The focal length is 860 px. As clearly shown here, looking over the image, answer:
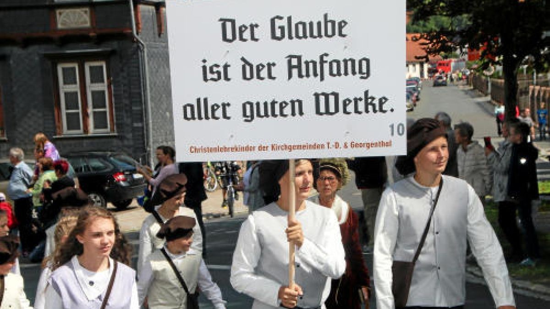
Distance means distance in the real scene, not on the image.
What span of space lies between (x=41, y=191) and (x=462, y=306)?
333 inches

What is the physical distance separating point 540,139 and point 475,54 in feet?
67.8

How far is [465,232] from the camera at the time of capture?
184 inches

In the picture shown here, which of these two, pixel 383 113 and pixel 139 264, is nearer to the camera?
pixel 383 113

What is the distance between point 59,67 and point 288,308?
79.3 ft

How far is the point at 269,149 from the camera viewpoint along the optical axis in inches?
175

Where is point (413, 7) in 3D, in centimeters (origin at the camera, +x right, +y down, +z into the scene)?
(244, -261, 1512)

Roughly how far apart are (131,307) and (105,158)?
15.9 metres

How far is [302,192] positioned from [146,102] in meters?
23.3

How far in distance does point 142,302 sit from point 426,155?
2137 millimetres

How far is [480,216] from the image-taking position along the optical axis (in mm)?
4676

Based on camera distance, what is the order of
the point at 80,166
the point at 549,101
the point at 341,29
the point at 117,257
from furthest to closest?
the point at 549,101 → the point at 80,166 → the point at 117,257 → the point at 341,29

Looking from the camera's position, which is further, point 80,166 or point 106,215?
point 80,166

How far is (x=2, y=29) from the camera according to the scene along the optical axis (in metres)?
27.7

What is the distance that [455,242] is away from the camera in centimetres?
462

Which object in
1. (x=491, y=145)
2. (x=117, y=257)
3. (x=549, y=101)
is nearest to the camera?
(x=117, y=257)

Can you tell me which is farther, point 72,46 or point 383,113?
point 72,46

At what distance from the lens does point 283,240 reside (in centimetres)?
440

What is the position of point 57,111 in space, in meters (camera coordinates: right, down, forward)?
(-7.00, -1.38, 27.50)

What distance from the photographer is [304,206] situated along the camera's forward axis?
4523 millimetres

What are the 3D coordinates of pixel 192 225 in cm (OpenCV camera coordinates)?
(-54, 47, 560)

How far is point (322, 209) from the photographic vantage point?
4555 mm

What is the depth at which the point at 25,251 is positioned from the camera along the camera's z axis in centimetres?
1348
